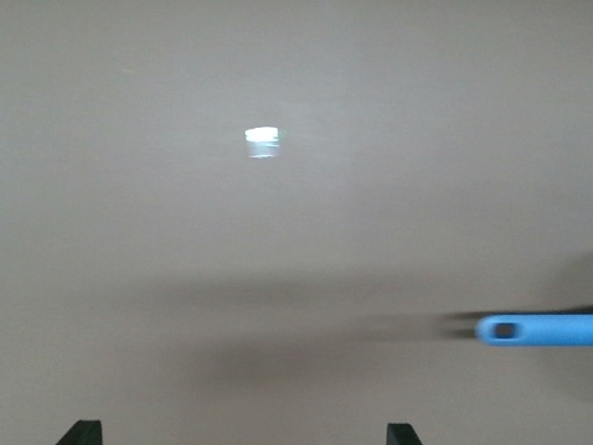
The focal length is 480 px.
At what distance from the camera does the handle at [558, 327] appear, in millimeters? Approximately 469mm.
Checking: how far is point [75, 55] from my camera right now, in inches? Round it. Estimated at 19in.
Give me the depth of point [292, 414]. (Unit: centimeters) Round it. Approximately 53cm.
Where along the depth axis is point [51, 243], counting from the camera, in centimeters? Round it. Roughly 51cm.
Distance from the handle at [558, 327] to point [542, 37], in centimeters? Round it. approx 30cm
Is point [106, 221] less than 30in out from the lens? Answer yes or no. yes
